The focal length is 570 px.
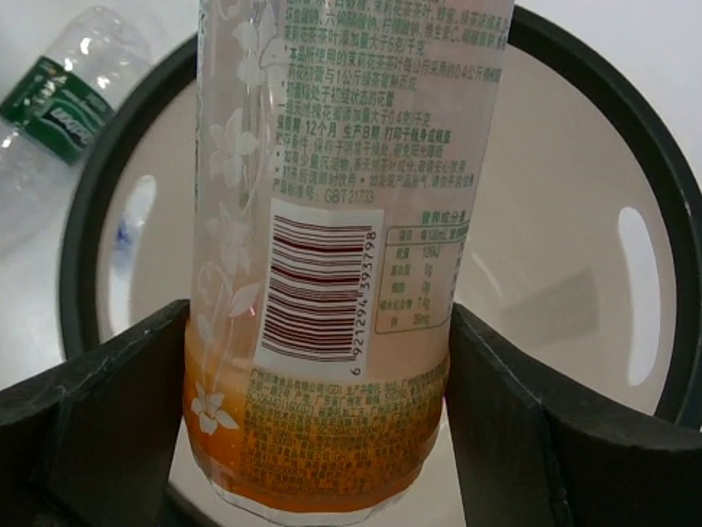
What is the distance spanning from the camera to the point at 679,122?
17.58 inches

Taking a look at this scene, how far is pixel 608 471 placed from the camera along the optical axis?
0.184ft

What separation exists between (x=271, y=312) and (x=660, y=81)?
0.465 metres

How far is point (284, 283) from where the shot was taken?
0.341 feet

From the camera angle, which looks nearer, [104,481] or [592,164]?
[104,481]

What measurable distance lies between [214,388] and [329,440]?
0.081ft

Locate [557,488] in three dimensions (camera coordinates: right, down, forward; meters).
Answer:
(0.025, 0.027, 0.069)

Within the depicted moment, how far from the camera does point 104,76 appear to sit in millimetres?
423

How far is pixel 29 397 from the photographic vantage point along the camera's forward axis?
0.275ft

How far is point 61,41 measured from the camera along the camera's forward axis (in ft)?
1.340

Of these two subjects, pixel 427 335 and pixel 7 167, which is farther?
pixel 7 167

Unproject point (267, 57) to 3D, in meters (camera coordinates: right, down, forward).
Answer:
(-0.015, -0.036, 0.097)

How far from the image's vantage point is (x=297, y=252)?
10.2 centimetres

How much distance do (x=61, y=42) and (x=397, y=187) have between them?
40.7 centimetres

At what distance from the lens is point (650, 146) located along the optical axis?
0.180 meters

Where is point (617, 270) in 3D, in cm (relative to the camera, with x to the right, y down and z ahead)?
(9.3, 0.2, 20.0)

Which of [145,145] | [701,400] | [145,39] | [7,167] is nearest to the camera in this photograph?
[701,400]

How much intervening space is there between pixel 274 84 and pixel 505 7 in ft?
0.149

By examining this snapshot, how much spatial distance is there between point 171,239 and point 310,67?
13.7 centimetres

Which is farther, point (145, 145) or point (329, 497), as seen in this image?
point (145, 145)

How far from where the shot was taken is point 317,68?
0.310 ft

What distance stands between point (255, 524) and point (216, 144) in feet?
0.354

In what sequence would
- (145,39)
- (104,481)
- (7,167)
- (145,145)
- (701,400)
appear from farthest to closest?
(145,39), (7,167), (145,145), (701,400), (104,481)
